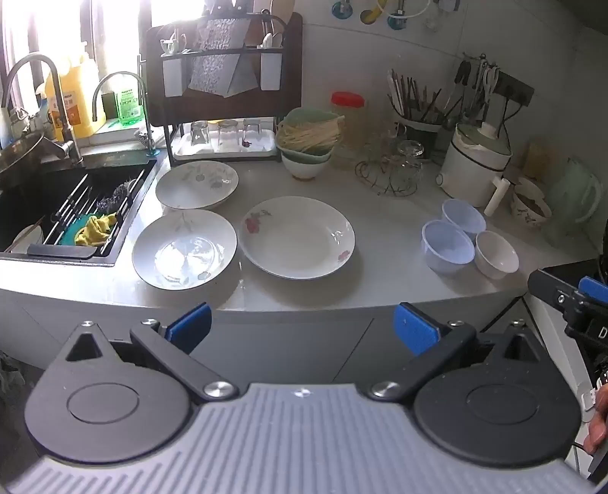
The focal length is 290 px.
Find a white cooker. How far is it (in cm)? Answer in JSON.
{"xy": [475, 162], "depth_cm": 59.8}
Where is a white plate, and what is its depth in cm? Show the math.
Position in the image: (294, 237)
Edges: (239, 238), (354, 238)
Apparent size = 354 - 239 = 115 px
True size ≈ 20.1 cm
Distance from the camera = focal length * true size / apparent size = 290 * 20.1 / 115 = 50.7 cm
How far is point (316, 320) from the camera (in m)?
0.444
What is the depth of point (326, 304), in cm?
43.7
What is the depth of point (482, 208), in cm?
69.2
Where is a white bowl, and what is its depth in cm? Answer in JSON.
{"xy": [494, 252], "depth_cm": 54.8}
